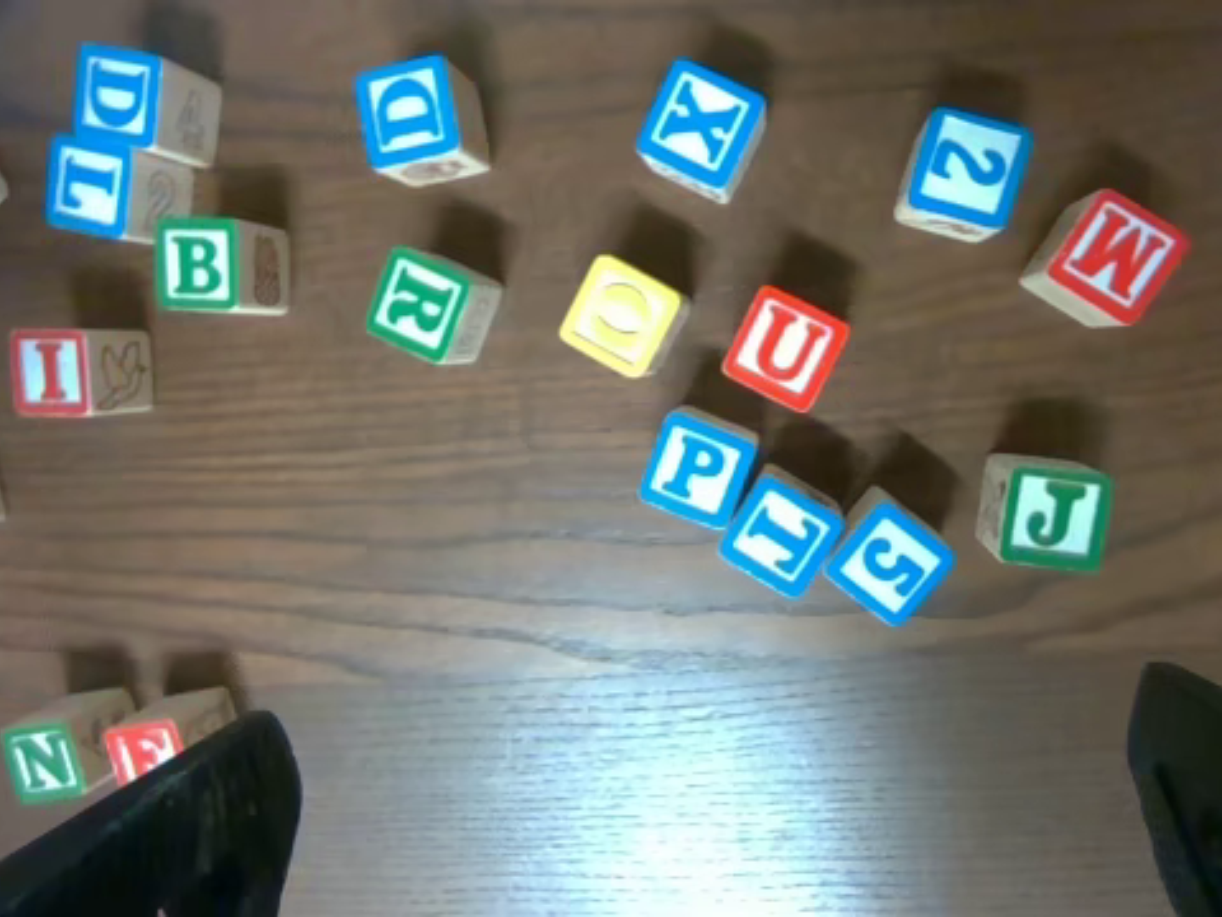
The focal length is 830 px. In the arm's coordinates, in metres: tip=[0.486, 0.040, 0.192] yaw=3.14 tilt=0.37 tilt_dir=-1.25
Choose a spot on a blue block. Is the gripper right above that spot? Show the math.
Blue block: pixel (780, 538)
Spot straight below the gripper: (752, 525)
Error right in the picture ≈ 0.009 m
Error up in the picture ≈ -0.004 m
Picture right, in the arm's axes = (cos(yaw), sin(yaw)) = (cos(3.14), sin(3.14)) = (-1.000, 0.002)
Picture up, in the arm's axes = (-sin(yaw), cos(yaw)) = (-0.002, -1.000)
Move = error right × picture right + error up × picture up = 0.009 × (-1.000, 0.002) + (-0.004) × (-0.002, -1.000) = (-0.009, 0.004) m
Target = tip + move = (0.486, 0.040) + (-0.009, 0.004) = (0.477, 0.044) m
Length of the move = √((-0.009)² + 0.004²) = 0.010 m
Lined up (within 0.02 m)? 0.010 < 0.02, so yes
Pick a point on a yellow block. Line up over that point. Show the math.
Yellow block: pixel (627, 314)
Spot straight below the gripper: (752, 525)
Error right in the picture ≈ -0.040 m
Error up in the picture ≈ 0.066 m
Picture right, in the arm's axes = (cos(yaw), sin(yaw)) = (cos(3.14), sin(3.14)) = (-1.000, 0.002)
Picture up, in the arm's axes = (-sin(yaw), cos(yaw)) = (-0.002, -1.000)
Move = error right × picture right + error up × picture up = -0.040 × (-1.000, 0.002) + 0.066 × (-0.002, -1.000) = (0.040, -0.066) m
Target = tip + move = (0.486, 0.040) + (0.040, -0.066) = (0.526, -0.026) m
Length of the move = √(0.040² + (-0.066)²) = 0.077 m
Lined up already (within 0.02 m)? 0.077 ≥ 0.02, so no
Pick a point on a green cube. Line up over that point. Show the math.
Green cube: pixel (434, 304)
Spot straight below the gripper: (752, 525)
Error right in the picture ≈ -0.103 m
Error up in the picture ≈ 0.069 m
Picture right, in the arm's axes = (cos(yaw), sin(yaw)) = (cos(3.14), sin(3.14)) = (-1.000, 0.002)
Picture up, in the arm's axes = (-sin(yaw), cos(yaw)) = (-0.002, -1.000)
Move = error right × picture right + error up × picture up = -0.103 × (-1.000, 0.002) + 0.069 × (-0.002, -1.000) = (0.103, -0.069) m
Target = tip + move = (0.486, 0.040) + (0.103, -0.069) = (0.589, -0.029) m
Length of the move = √(0.103² + (-0.069)²) = 0.124 m
Lined up already (within 0.02 m)? 0.124 ≥ 0.02, so no
